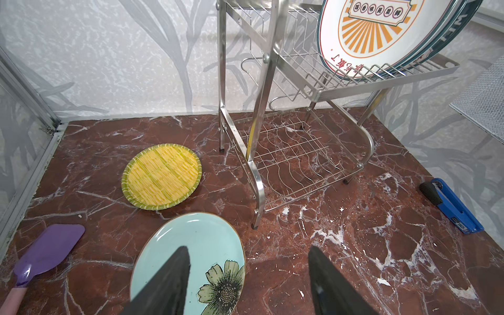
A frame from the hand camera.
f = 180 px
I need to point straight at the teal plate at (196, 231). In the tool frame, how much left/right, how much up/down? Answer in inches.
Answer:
4.5 in to the left; 8.6 in down
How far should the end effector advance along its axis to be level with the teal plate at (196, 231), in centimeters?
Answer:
21.4 cm
